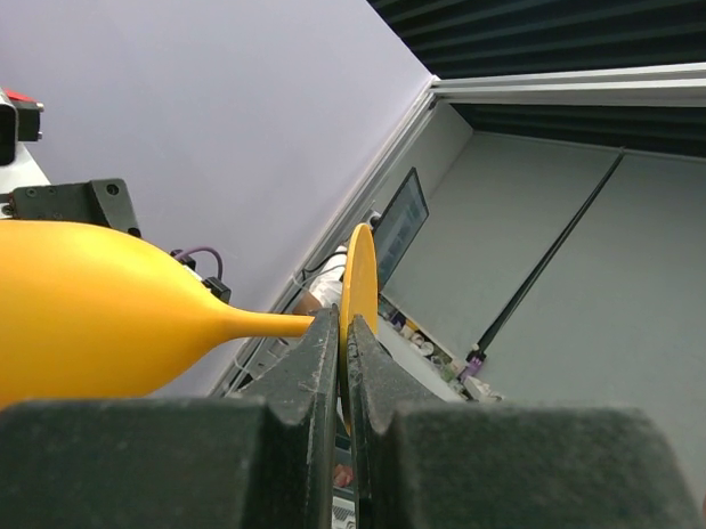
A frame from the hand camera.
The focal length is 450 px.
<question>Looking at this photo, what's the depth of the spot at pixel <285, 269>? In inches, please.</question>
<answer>35.3 in</answer>
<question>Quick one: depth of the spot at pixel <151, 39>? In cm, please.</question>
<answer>66.5 cm</answer>
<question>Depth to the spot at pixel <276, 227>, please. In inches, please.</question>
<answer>33.7 in</answer>
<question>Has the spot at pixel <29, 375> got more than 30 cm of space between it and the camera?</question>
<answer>no</answer>
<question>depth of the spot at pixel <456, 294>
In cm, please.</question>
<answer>337.9 cm</answer>
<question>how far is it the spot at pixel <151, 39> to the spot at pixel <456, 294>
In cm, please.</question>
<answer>297.8 cm</answer>
